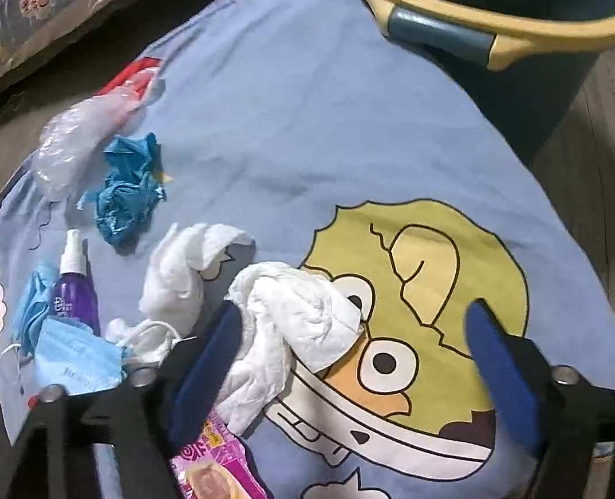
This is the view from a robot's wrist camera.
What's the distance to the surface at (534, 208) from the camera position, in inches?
6 inches.

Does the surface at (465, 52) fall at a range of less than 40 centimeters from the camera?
Yes.

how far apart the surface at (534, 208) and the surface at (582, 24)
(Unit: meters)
0.12 meters.

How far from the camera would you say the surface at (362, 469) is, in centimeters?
14 centimeters.

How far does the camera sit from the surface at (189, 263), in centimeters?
17 centimeters.

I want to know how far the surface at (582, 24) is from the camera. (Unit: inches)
5 inches.

